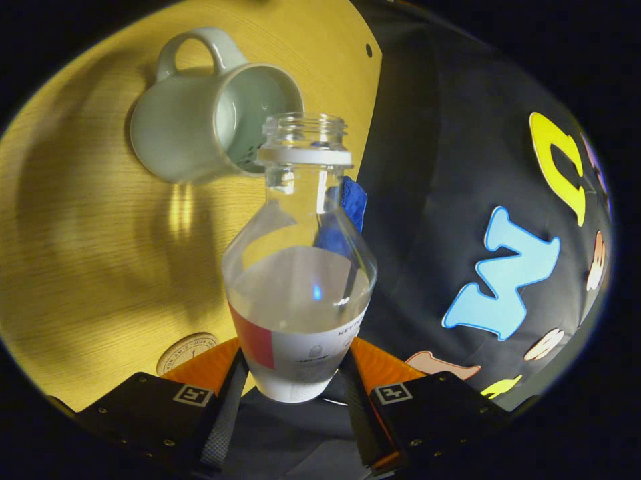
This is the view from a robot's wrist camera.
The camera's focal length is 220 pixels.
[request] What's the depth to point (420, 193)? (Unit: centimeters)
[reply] 43.5
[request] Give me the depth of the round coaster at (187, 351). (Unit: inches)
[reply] 6.3
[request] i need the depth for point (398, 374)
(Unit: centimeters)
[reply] 8.4
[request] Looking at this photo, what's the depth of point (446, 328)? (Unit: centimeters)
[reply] 44.8
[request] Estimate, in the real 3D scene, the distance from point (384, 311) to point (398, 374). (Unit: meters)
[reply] 0.461
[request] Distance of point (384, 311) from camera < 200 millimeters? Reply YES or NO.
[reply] NO
